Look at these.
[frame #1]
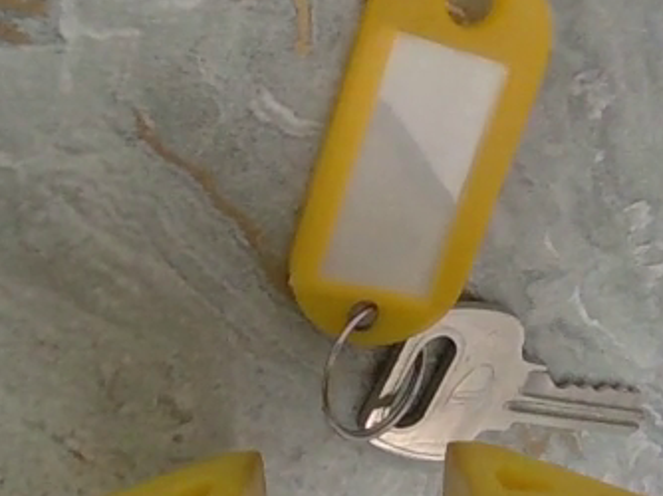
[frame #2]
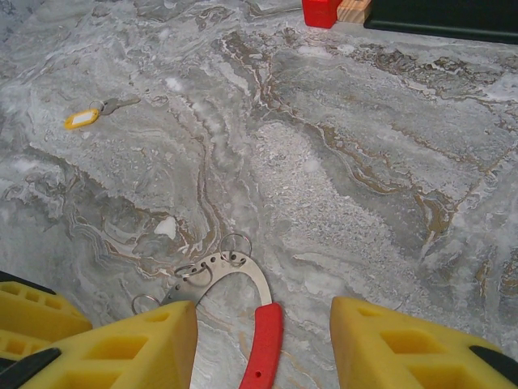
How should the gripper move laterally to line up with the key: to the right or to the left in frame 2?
left
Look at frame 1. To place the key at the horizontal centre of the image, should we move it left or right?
left
